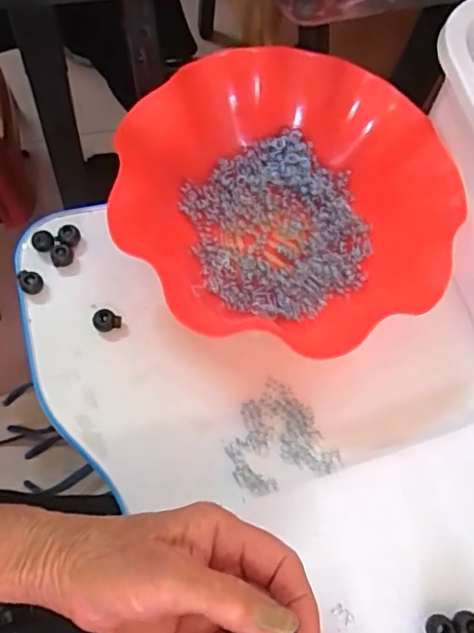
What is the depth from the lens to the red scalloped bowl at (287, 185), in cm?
39.8
